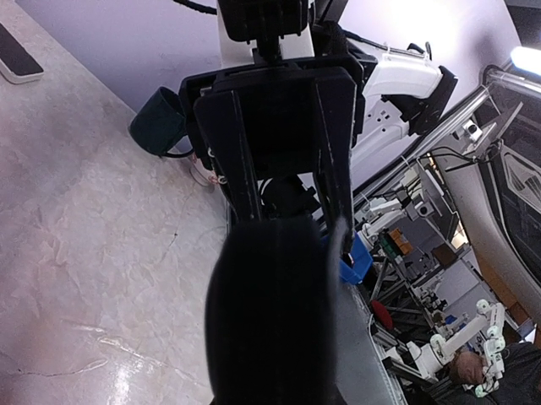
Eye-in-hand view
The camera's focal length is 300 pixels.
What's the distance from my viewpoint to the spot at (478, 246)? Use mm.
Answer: Estimated at 4377 millimetres.
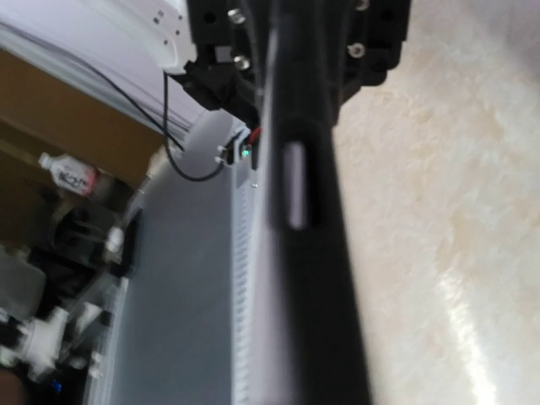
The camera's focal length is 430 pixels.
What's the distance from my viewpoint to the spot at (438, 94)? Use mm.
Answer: Estimated at 352 millimetres.
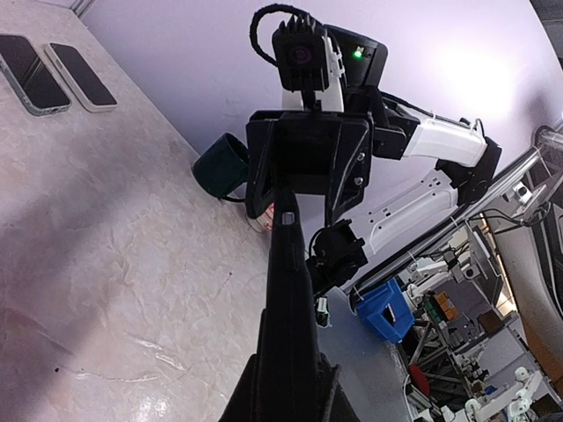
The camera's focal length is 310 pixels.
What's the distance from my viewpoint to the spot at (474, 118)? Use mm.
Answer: Estimated at 638 millimetres.
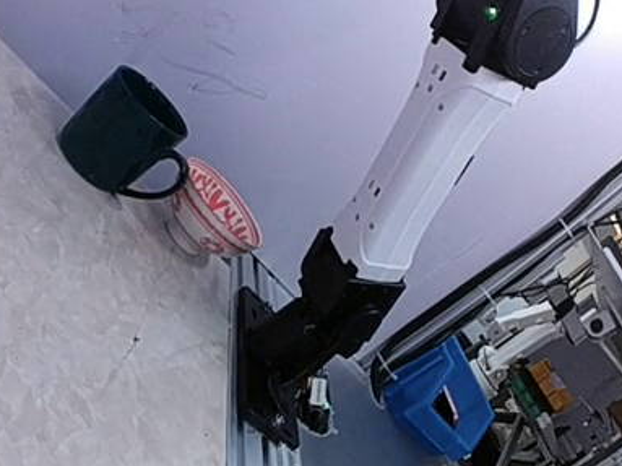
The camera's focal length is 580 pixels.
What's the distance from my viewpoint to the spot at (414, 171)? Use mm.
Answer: Estimated at 425 millimetres.
